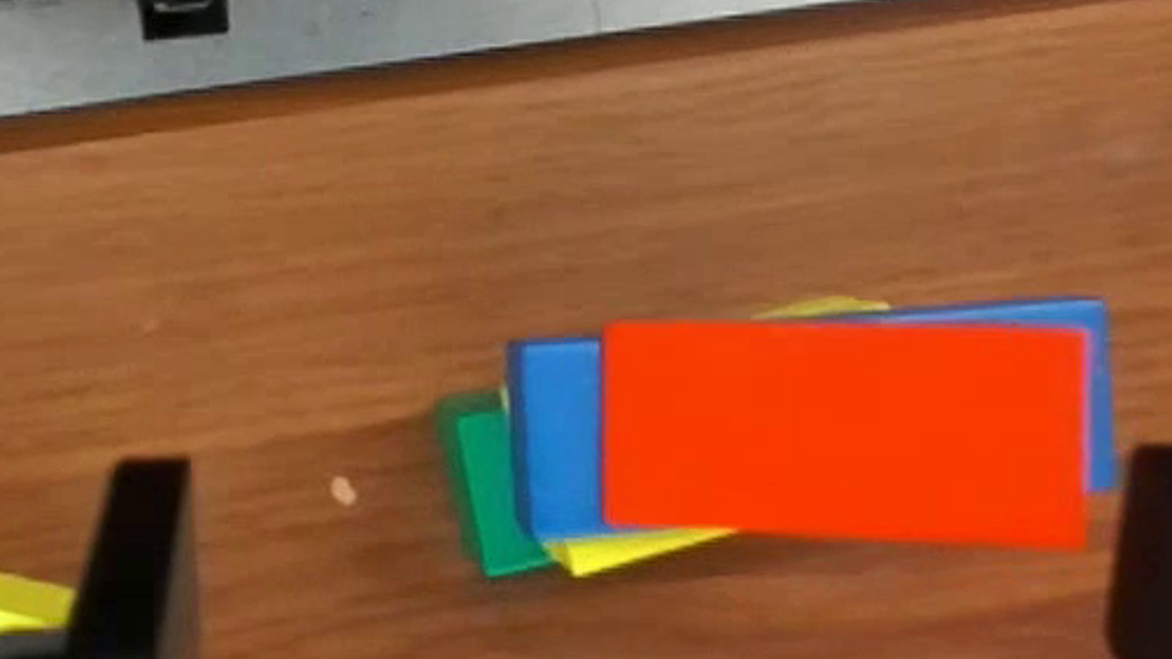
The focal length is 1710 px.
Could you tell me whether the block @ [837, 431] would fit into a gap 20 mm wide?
no
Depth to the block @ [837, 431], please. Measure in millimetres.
244 mm
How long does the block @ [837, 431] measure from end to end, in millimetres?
66 mm
